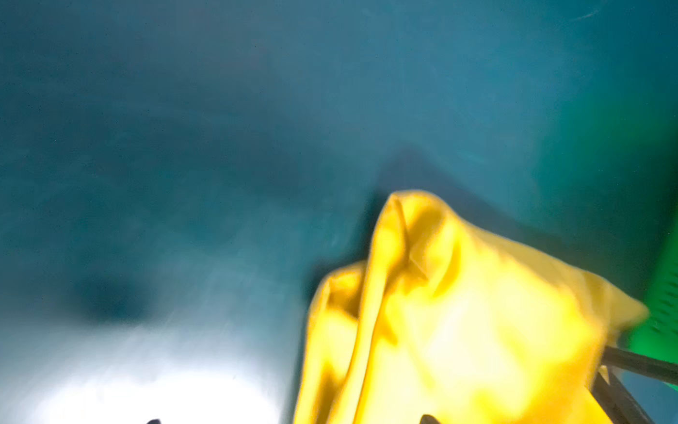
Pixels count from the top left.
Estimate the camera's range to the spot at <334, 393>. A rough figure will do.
The depth is 14 cm.
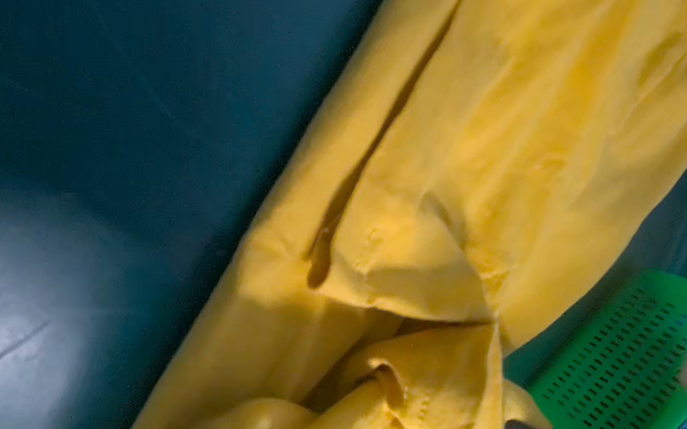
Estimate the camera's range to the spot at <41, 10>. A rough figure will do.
The depth is 6 cm.
